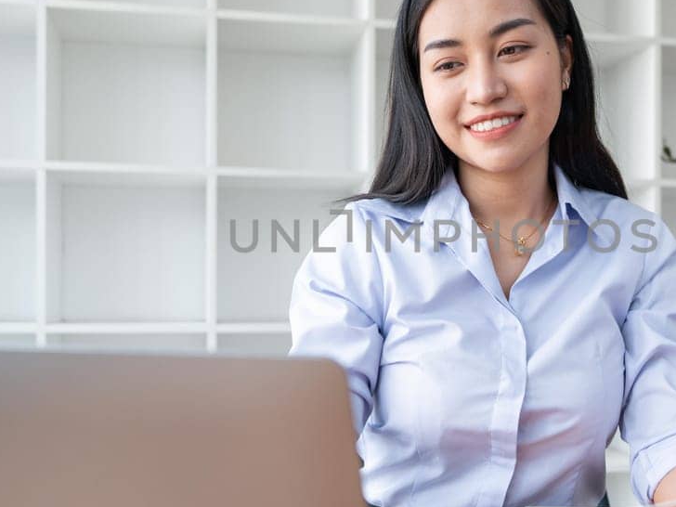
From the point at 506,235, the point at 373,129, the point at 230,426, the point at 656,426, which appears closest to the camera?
the point at 230,426

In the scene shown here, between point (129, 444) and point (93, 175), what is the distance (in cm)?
198

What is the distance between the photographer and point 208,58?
2.35m

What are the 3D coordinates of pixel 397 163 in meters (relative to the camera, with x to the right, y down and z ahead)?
(0.10, -0.15, 1.49)

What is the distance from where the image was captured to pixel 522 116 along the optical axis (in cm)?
133

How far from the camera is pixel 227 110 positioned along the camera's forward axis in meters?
2.71

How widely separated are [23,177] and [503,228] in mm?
1514

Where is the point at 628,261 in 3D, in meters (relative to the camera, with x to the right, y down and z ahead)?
(0.44, 0.01, 1.34)

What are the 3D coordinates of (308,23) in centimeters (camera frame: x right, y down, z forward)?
(-7, -60, 237)

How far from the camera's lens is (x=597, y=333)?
1.28 metres

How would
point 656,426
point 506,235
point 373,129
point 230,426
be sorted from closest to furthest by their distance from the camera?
point 230,426
point 656,426
point 506,235
point 373,129

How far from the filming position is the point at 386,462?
4.37 ft

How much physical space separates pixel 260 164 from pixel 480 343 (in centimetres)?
155

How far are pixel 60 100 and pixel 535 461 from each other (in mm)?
1849

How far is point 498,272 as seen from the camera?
141 centimetres

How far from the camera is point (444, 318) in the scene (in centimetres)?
131

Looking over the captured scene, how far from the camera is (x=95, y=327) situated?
230 cm

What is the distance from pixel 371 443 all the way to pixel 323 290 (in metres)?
0.24

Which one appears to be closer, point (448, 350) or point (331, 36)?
point (448, 350)

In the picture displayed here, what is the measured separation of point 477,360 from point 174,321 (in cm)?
141

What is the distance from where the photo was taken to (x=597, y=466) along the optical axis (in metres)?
1.31

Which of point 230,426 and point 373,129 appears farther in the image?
point 373,129

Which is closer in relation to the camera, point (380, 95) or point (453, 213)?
point (453, 213)
